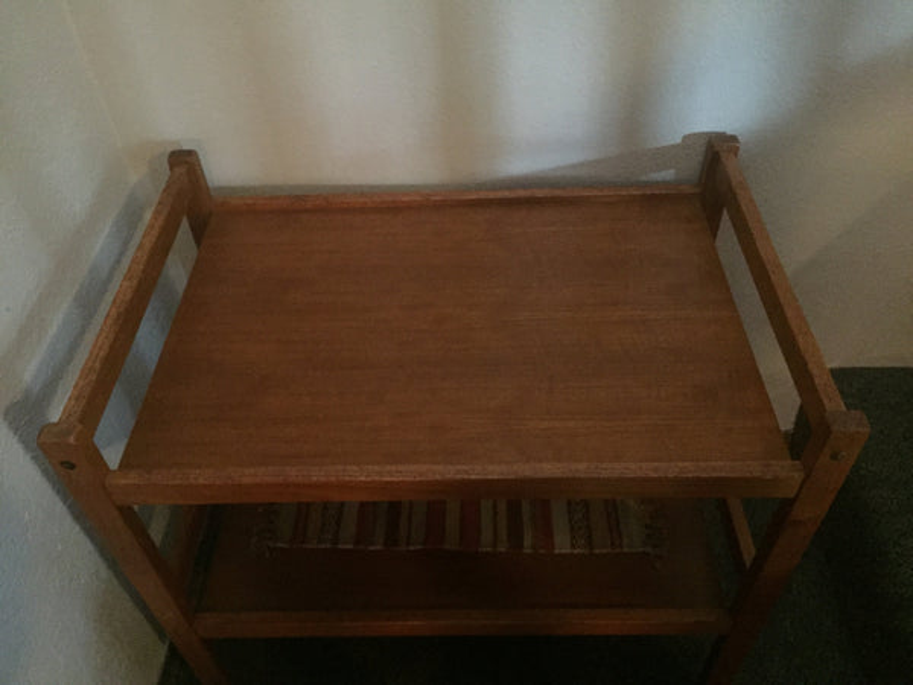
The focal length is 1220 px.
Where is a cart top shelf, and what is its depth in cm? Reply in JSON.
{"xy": [455, 356], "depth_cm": 123.2}
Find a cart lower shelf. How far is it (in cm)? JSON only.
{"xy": [455, 588], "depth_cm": 137.2}
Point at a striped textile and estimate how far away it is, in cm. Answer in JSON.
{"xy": [464, 524], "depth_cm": 144.6}
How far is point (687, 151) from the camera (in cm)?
139.0
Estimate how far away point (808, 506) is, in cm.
113.9
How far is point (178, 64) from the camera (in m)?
1.315
